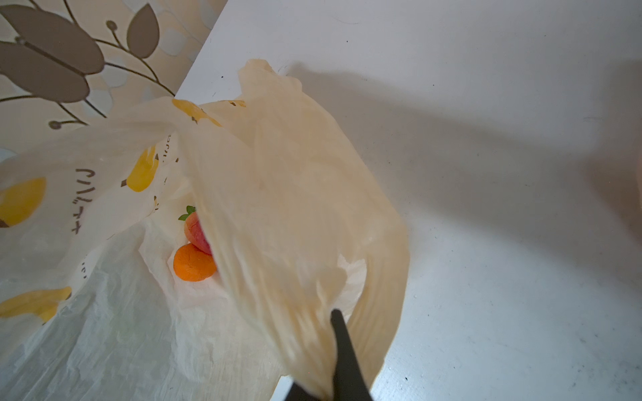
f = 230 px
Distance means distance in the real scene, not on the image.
- the spot at pixel [537, 106] ↔ the spot at pixel [454, 35] distance: 13.8 centimetres
- camera-to-spot at pixel [79, 22] distance: 44.8 centimetres
- the spot at pixel [454, 35] camera distance: 30.0 centimetres
- measured distance the spot at pixel [119, 99] to the spot at pixel [416, 259]: 72.6 centimetres
- depth to the spot at pixel [119, 99]: 53.8 centimetres
- nearer of the spot at pixel [94, 18] and the spot at pixel [537, 106]: The spot at pixel [537, 106]
- point-to-point distance the spot at pixel [79, 22]–the spot at pixel [94, 18]: 2.8 centimetres
